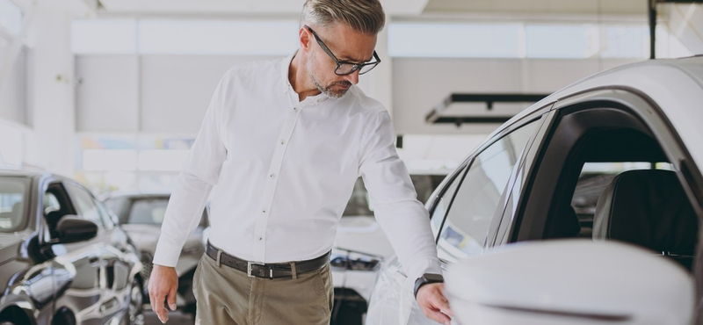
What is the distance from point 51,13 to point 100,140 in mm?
2496

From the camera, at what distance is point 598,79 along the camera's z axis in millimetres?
1479

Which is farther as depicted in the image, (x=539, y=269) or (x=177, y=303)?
(x=177, y=303)

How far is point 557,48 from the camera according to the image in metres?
16.0

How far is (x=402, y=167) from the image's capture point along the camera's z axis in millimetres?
2291

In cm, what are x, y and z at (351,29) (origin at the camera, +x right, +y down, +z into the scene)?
(0, -37, 225)

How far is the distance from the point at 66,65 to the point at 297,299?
1359 cm

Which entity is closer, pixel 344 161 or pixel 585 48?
pixel 344 161

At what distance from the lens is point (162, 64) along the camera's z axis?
1535 centimetres

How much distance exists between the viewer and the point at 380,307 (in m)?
2.55

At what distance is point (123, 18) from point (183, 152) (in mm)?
2767

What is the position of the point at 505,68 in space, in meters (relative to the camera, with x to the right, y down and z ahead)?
(3.00, -1.84, 15.66)

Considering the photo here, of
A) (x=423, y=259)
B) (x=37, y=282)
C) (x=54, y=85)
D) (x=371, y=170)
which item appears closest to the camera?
(x=423, y=259)

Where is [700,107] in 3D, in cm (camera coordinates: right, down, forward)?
(46, -7, 106)

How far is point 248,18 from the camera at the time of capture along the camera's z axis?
1533 centimetres

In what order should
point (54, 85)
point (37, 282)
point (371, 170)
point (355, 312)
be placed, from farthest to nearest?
1. point (54, 85)
2. point (355, 312)
3. point (37, 282)
4. point (371, 170)

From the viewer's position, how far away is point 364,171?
2.40m

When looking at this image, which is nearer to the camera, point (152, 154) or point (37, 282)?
point (37, 282)

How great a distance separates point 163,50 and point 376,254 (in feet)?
37.8

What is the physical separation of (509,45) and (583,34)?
5.15 feet

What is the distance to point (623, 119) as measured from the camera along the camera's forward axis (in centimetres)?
152

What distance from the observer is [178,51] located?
50.7 ft

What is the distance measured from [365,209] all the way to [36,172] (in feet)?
8.34
